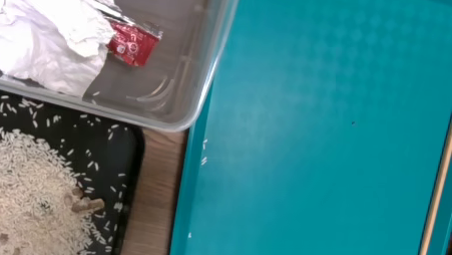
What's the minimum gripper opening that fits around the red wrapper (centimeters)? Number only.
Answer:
3.2
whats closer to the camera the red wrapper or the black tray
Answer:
red wrapper
